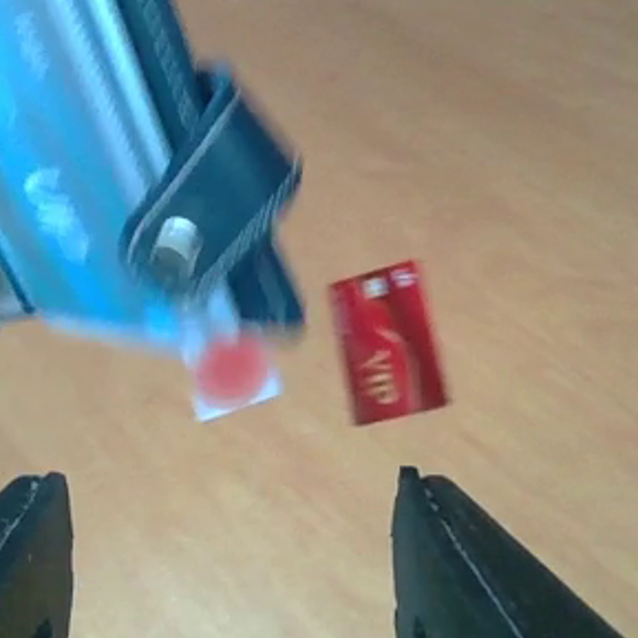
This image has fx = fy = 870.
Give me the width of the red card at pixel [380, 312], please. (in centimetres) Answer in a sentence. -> A grasp on the red card at pixel [380, 312] requires a jaw opening of about 4.9 centimetres.
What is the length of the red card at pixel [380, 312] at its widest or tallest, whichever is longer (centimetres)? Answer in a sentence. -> A ruler laid along the red card at pixel [380, 312] would read about 8.4 centimetres.
